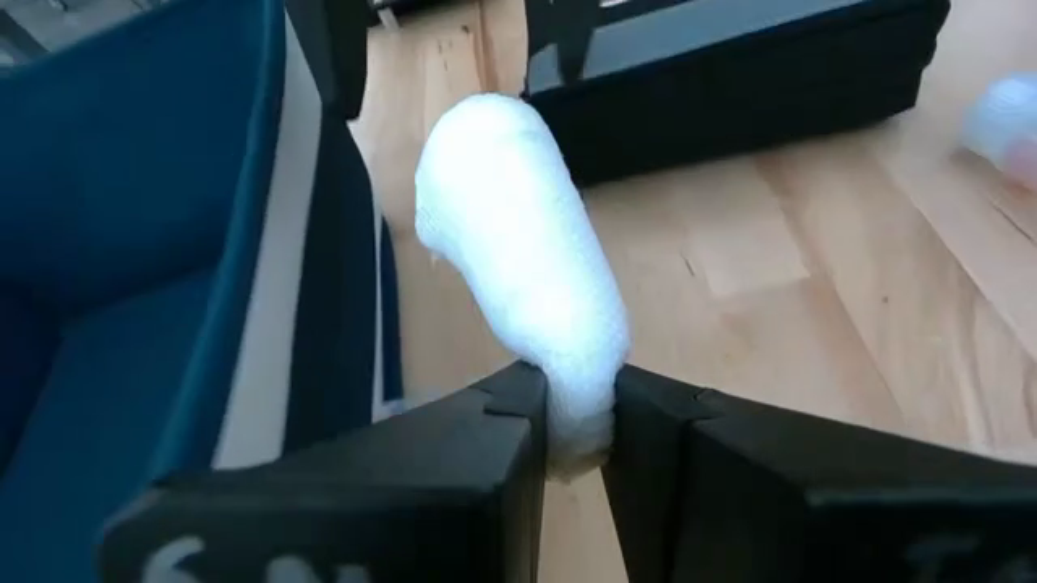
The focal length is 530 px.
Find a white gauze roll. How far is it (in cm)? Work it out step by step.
Position in the image: (503, 219)
Edge pixels: (451, 109), (605, 453)
Apparent size = √((605 - 451)² + (453 - 109)²) = 377 px
Real size ≈ 7.6 cm
Distance from the camera = focal length × real size / apparent size = 530 × 7.6 / 377 = 10.7 cm
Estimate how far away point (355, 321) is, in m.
0.209
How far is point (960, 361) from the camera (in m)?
0.184
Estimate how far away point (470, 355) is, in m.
0.245
